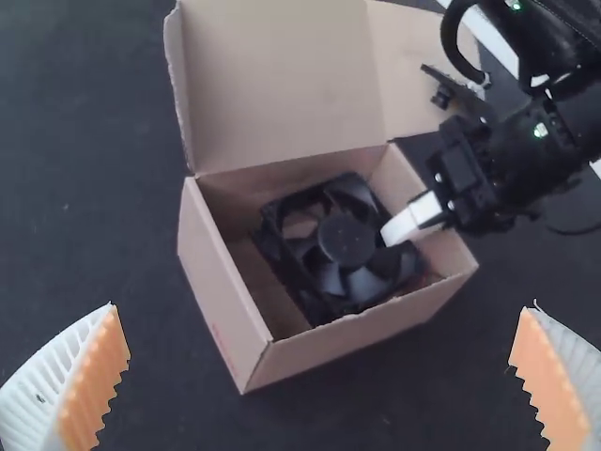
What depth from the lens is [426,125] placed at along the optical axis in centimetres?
38.7

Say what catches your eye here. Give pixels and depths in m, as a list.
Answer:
- black cooling fan [337,246]: 0.351 m
- box [245,311]: 0.287 m

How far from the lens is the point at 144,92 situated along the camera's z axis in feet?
1.625

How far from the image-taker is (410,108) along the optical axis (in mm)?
388

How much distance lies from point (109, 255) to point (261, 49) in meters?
0.195

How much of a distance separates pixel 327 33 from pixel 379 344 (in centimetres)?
24.6

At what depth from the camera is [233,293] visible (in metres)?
0.298

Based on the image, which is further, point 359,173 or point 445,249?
point 359,173

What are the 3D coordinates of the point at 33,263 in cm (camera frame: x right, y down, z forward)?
(-22.8, 2.3, 34.6)

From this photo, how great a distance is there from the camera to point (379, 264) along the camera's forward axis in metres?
0.360

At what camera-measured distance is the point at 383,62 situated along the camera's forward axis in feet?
1.256

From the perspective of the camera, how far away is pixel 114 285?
0.362m

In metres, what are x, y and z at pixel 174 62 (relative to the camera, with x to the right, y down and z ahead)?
(-0.081, -0.093, 0.256)

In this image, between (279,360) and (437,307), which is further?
(437,307)

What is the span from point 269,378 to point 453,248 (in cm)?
16.3

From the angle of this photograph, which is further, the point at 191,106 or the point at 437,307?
the point at 437,307

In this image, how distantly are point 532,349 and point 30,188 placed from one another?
1.358 feet

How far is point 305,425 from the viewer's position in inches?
13.67
